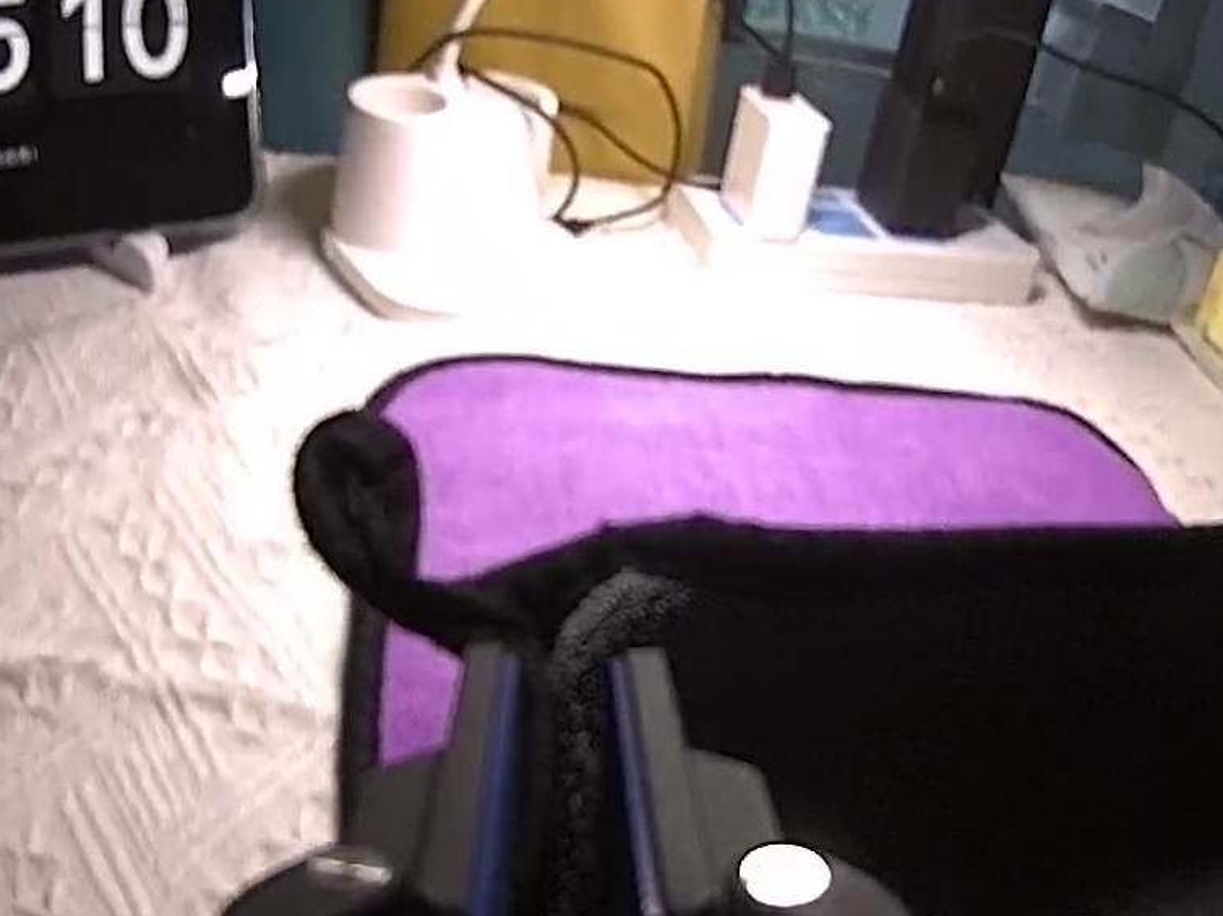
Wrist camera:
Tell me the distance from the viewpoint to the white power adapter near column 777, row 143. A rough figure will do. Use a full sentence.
The distance between the camera and the white power adapter near column 777, row 143 comes out to 41 centimeters.
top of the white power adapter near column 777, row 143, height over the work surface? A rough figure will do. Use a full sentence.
The top of the white power adapter near column 777, row 143 is 8 centimeters above the work surface.
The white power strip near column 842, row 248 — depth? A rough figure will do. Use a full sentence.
In this image, the depth of the white power strip near column 842, row 248 is roughly 44 centimeters.
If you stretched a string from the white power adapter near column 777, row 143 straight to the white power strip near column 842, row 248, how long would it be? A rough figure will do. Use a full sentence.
The real-world distance between the white power adapter near column 777, row 143 and the white power strip near column 842, row 248 is approximately 7 centimeters.
